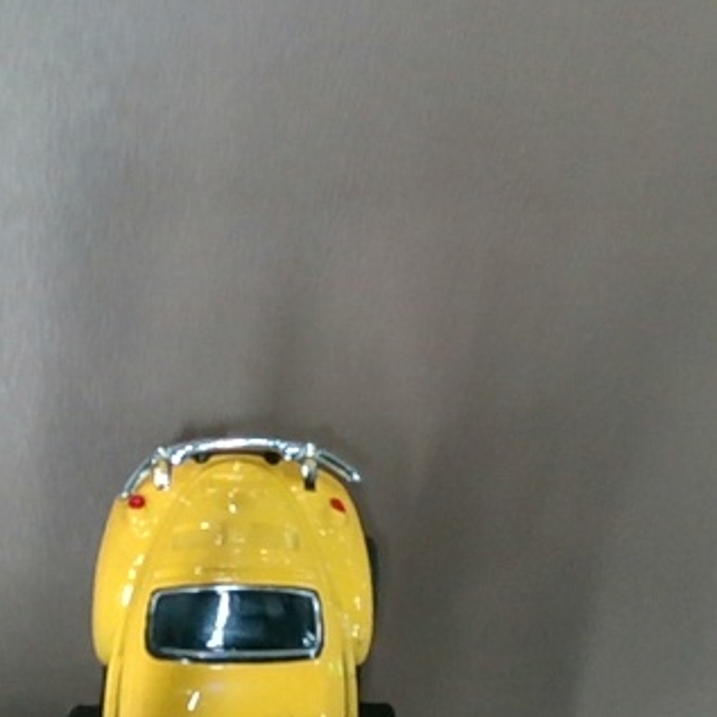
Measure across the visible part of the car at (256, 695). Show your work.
Physical size ~ 3.7 cm
Edges: (105, 695), (356, 695)
Apparent size = 356 - 105 = 251 px
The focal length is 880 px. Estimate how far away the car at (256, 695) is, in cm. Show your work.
Depth = focal length * physical size / apparent size = 880 * 3.7 / 251 = 13.0 cm
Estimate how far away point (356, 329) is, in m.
0.15
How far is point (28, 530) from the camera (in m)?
0.15
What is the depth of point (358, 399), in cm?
15.3
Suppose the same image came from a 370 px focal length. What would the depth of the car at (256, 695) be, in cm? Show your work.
Depth = focal length * physical size / apparent size = 370 * 3.7 / 251 = 5.5 cm
